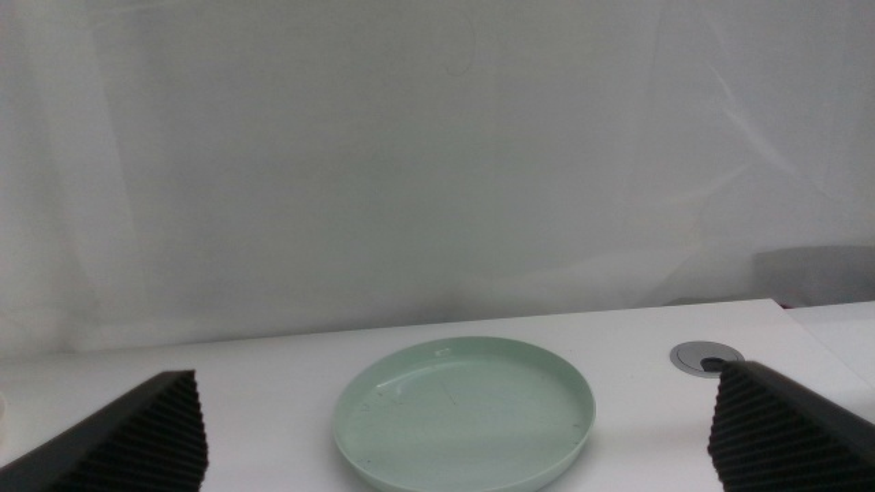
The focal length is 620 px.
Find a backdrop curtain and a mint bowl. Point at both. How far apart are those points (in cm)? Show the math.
Backdrop curtain: at (438, 152), depth ≈ 57.0 cm
Mint bowl: at (465, 412), depth ≈ 45.5 cm
Gap across the image ≈ 21.0 cm
Depth gap = 57.0 − 45.5 = 11.5 cm
Distance = √(gap across the image² + depth gap²) = √(21.0² + 11.5²) = 23.9 cm
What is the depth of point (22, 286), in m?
0.587
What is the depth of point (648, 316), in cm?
59.1
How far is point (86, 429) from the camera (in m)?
0.093
